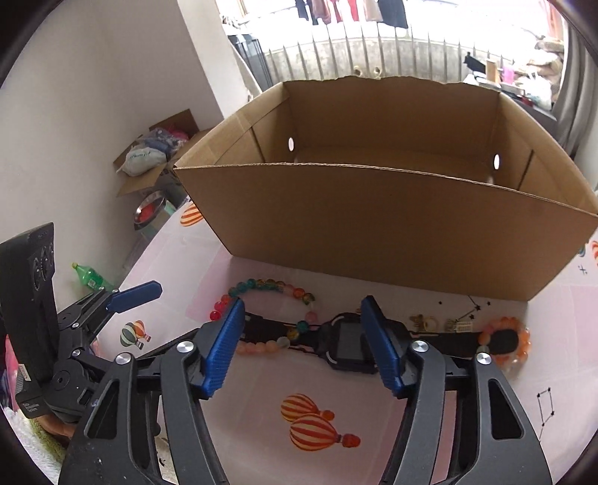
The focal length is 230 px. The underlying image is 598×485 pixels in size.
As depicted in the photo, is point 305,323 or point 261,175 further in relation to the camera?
point 305,323

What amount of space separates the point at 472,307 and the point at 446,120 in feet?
0.627

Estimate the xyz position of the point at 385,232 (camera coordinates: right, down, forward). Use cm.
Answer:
(4.2, -0.7, 11.7)

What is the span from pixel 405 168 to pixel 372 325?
0.203m

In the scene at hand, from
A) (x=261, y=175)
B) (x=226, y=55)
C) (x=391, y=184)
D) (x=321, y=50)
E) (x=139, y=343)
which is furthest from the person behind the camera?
(x=321, y=50)

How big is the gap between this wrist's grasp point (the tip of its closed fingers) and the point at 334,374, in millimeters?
49

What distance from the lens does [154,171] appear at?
32.30 inches

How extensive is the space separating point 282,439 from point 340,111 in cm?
30.9

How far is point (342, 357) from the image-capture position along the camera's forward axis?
0.134 meters

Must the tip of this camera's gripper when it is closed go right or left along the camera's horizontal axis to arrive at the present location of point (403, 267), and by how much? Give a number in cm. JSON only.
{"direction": "right", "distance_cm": 6.1}

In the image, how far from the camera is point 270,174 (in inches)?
4.32

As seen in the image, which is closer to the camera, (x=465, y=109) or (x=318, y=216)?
(x=318, y=216)

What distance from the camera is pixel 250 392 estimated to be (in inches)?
5.19

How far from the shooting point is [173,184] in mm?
893

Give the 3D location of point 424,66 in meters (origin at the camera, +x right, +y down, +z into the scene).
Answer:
(1.035, -1.560, 1.334)

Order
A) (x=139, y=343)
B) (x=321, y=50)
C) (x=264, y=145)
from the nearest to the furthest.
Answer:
(x=139, y=343), (x=264, y=145), (x=321, y=50)

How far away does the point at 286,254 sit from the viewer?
17.4 centimetres

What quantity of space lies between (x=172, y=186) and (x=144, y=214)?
0.186 m

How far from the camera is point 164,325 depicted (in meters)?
0.183

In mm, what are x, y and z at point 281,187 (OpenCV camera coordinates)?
(-13, -30, 116)

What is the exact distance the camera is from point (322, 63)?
1.613m

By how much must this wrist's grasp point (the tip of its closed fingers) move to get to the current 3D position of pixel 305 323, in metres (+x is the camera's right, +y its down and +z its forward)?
(-0.001, 0.019, 0.027)

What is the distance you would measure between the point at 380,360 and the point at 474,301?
10.7cm

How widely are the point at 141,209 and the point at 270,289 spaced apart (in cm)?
99.4

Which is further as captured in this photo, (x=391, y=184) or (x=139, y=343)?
(x=139, y=343)

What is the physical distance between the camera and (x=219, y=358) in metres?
0.076

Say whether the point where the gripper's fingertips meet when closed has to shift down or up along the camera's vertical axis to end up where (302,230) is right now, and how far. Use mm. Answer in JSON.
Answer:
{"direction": "up", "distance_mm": 46}
